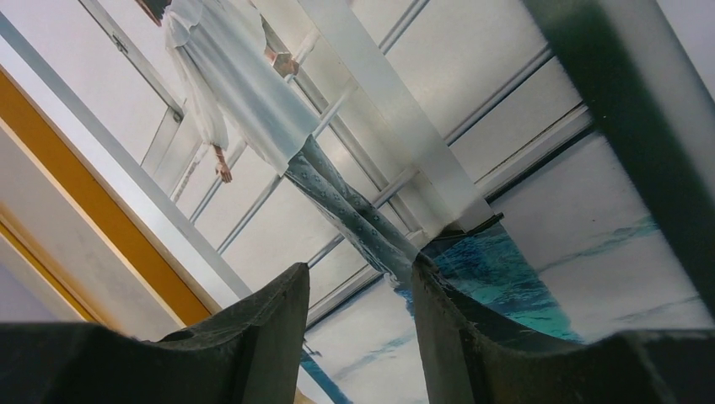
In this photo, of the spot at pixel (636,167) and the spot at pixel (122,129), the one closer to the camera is the spot at pixel (636,167).
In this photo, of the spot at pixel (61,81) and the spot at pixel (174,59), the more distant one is the spot at pixel (61,81).
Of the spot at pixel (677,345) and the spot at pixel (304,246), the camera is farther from the spot at pixel (304,246).
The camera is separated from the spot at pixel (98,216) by 274 mm.
